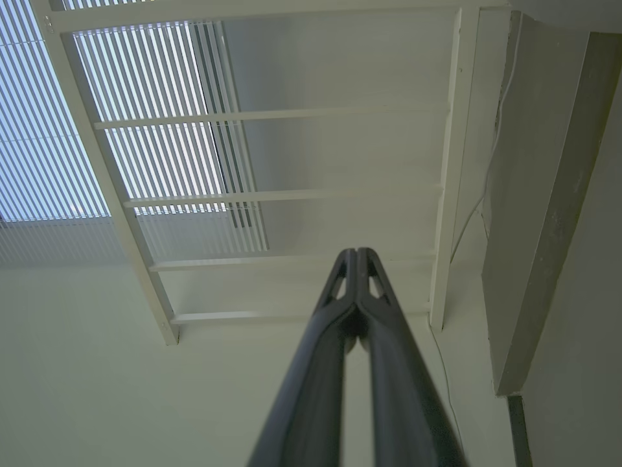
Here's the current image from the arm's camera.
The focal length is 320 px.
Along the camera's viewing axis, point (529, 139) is six hundred forty-eight millimetres out.
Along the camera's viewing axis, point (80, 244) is one thousand two hundred thirty-four millimetres out.
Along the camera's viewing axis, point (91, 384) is one thousand fifty-one millimetres out.
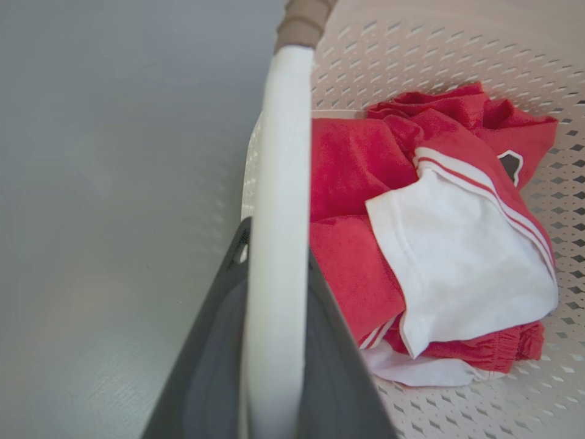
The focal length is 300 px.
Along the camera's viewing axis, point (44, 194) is one hundred fifty-two millimetres out.
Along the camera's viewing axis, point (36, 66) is one hundred forty-five millimetres out.
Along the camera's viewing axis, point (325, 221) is one hundred forty-six millimetres out.
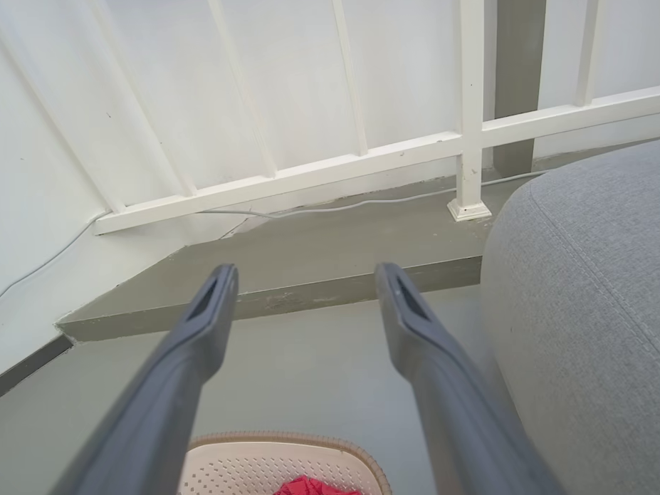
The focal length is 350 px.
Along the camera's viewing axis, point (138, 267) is eight hundred seventy-nine millimetres out.
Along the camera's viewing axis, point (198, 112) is eight hundred fifty-one millimetres out.
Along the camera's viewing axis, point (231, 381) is six hundred thirty-nine millimetres out.
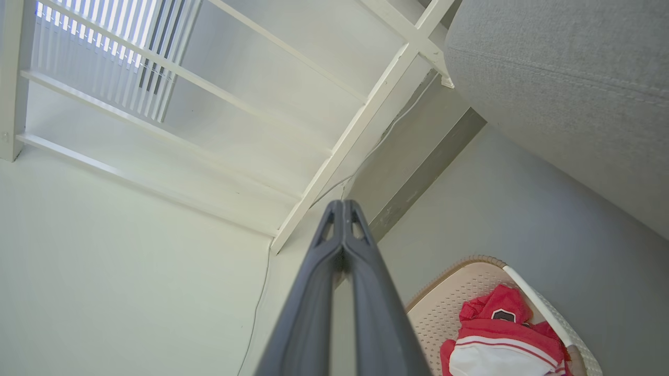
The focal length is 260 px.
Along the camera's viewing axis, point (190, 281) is eight hundred thirty-nine millimetres out.
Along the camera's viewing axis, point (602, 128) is one hundred seventy-four millimetres out.
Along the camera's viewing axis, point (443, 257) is five hundred eighty-nine millimetres out.
